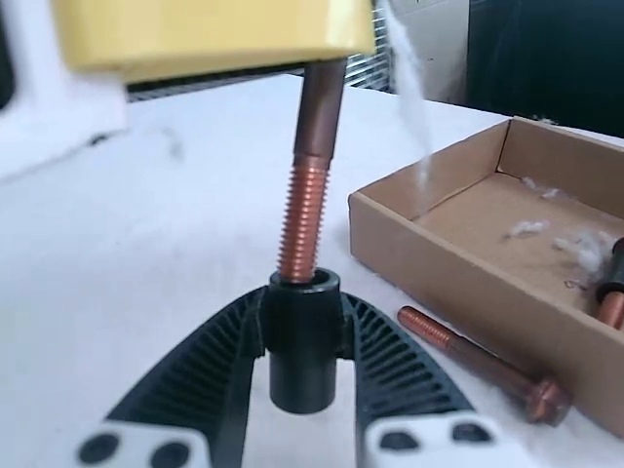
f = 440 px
Query: Say the depth of the sleeve at x=303, y=356. Report lengths in centimetres.
Result: 11.6 cm
Query: Depth estimate for the spot at pixel x=201, y=155, please. Report lengths in centimetres.
Result: 39.8 cm
Query: Find the real distance, not the image one, between the spot at pixel x=201, y=155 and the sleeve at x=303, y=356. Report lengths in centimetres.
Result: 31.7 cm
Query: Depth of the spot at pixel x=316, y=146 from the viewer in centimetres?
Result: 10.6 cm
Query: Is it the case that the spot at pixel x=570, y=370 is closer to the camera than the spot at pixel x=443, y=32? Answer yes or no.
Result: yes
Query: Taking depth into account, what's the distance between the spot at pixel x=266, y=297 and the spot at pixel x=570, y=370 in centimetres?
Result: 13.3 cm
Query: For the spot at pixel x=266, y=297 and the spot at pixel x=186, y=206, whose distance to the camera is larger?
Result: the spot at pixel x=186, y=206
Query: I want to know how far the spot at pixel x=144, y=202 is from the camera. Report lengths in centimetres.
Result: 33.3 cm
